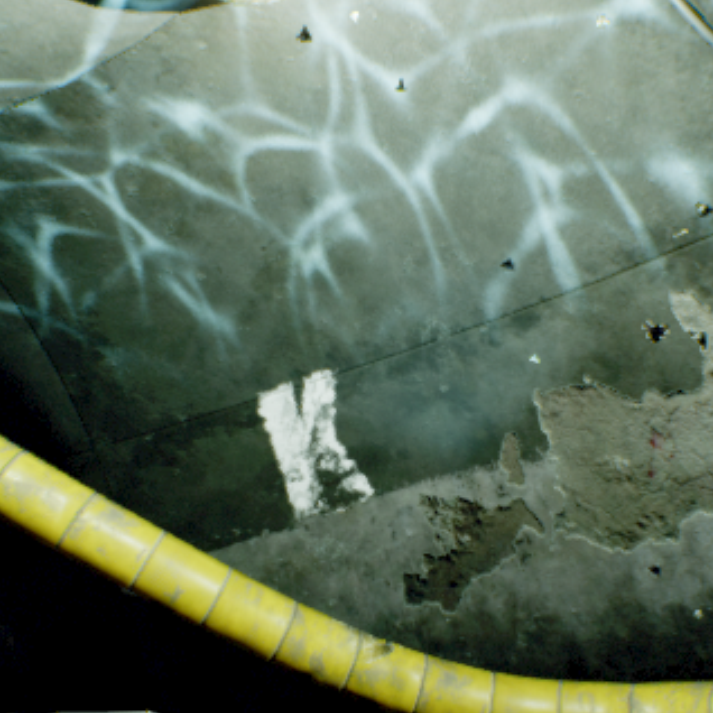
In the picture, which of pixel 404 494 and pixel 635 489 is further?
pixel 404 494

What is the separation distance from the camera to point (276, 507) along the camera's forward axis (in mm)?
5209

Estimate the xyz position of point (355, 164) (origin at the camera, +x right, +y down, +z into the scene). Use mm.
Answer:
(-4, -1074, 4318)

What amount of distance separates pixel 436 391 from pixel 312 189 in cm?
152

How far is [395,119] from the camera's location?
4080mm

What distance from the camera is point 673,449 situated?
4071 millimetres

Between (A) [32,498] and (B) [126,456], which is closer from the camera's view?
(A) [32,498]

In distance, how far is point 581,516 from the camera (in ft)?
14.7

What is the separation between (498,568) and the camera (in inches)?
187

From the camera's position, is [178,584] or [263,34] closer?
[263,34]

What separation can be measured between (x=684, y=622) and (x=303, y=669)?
2349mm

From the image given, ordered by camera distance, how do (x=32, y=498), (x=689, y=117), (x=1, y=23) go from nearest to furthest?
1. (x=1, y=23)
2. (x=689, y=117)
3. (x=32, y=498)

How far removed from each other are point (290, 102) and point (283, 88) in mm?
86

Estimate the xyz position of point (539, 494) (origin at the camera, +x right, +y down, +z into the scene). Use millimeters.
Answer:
(1200, 919, 4611)

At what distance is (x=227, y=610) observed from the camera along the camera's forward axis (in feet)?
13.9

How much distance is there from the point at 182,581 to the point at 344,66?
118 inches

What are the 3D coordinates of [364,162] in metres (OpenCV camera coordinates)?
(0.05, -1.08, 4.30)

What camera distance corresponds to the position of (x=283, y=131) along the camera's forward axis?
4186 millimetres

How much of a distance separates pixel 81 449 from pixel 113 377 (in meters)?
0.62

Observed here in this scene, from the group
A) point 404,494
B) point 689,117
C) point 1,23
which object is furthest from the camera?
point 404,494

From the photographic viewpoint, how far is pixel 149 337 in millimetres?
5060

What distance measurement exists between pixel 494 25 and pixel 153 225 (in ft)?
7.50

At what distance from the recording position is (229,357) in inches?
202
